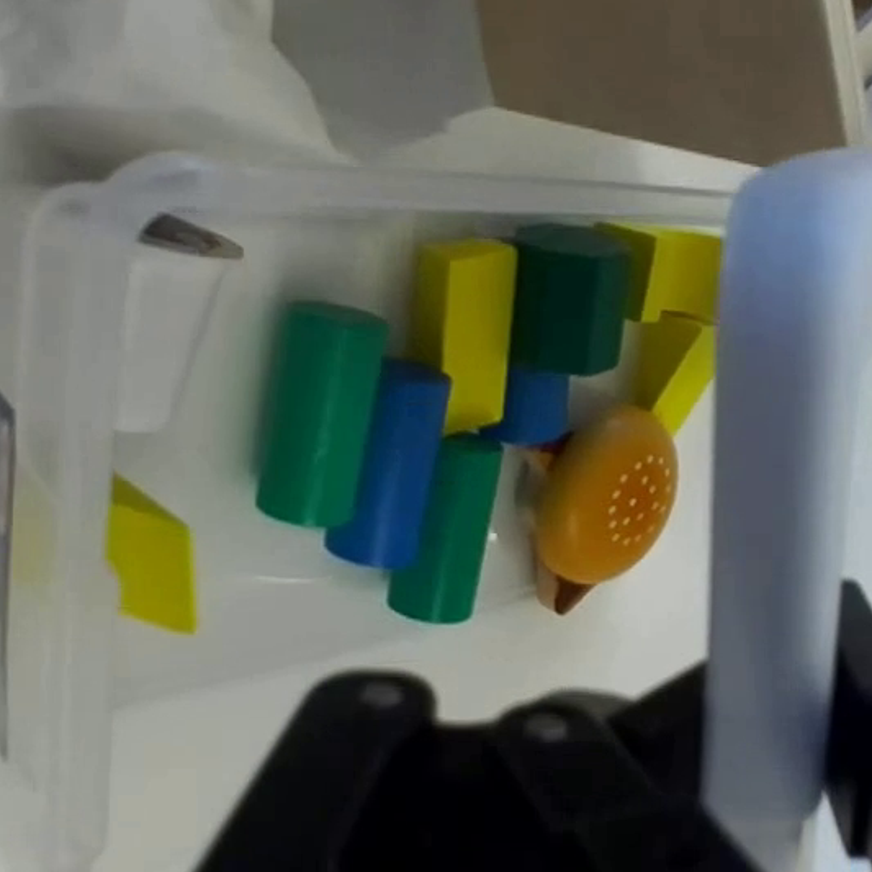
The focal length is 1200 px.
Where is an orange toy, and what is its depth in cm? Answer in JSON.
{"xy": [607, 494], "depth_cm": 46.6}
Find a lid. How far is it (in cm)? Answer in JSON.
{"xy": [786, 453], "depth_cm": 13.1}
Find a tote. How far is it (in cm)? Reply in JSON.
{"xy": [79, 620], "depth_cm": 26.7}
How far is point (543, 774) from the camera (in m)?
0.11
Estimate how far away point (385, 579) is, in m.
0.43
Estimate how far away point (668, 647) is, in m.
0.59
